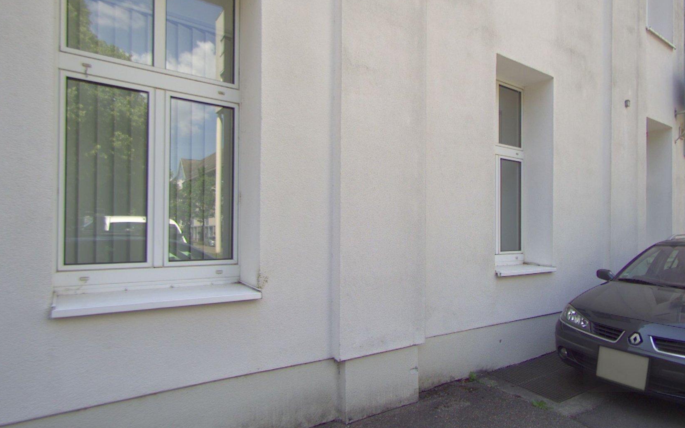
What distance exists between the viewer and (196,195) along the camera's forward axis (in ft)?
11.6

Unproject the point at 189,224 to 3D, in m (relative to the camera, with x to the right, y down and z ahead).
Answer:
(-1.29, 0.09, 3.54)

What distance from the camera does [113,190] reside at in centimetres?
317

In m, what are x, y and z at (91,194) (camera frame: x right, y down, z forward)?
(-1.76, -0.13, 2.97)

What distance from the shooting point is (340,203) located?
309 centimetres

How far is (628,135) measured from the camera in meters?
5.97

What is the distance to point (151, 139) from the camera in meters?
2.84

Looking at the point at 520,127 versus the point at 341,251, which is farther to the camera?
the point at 520,127

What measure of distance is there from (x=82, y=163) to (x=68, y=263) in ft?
2.26

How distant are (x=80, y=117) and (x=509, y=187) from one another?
15.9 ft

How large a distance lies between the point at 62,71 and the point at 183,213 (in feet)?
4.18

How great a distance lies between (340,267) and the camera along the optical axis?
3.09 m

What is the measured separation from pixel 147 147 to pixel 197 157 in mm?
719

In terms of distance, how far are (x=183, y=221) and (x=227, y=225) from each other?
1.60ft

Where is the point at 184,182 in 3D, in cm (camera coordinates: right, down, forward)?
(-132, -25, 350)

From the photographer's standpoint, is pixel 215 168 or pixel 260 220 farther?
pixel 215 168

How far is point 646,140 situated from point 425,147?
614 centimetres

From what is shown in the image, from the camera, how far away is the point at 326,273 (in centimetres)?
314

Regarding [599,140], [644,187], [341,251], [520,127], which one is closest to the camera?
[341,251]

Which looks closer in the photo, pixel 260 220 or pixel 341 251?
pixel 260 220

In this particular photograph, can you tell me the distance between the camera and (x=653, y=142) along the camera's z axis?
23.9ft

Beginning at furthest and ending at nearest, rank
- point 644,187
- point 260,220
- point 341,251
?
point 644,187 → point 341,251 → point 260,220

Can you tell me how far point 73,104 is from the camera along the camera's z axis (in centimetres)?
306
